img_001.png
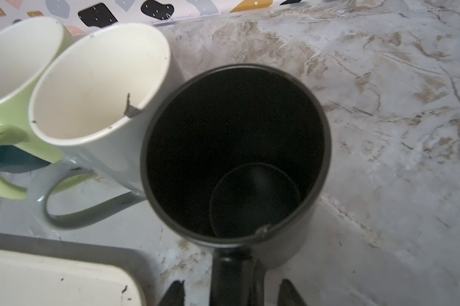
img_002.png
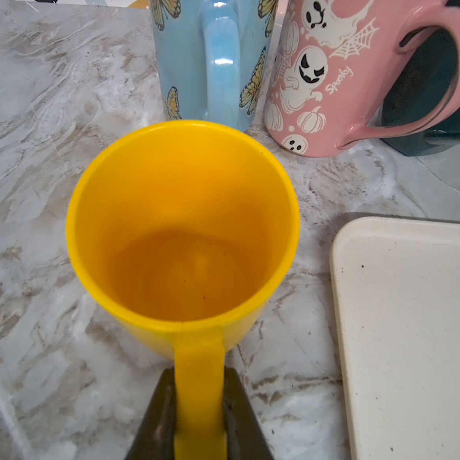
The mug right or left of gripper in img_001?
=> left
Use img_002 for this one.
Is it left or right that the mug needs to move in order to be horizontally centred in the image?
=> left
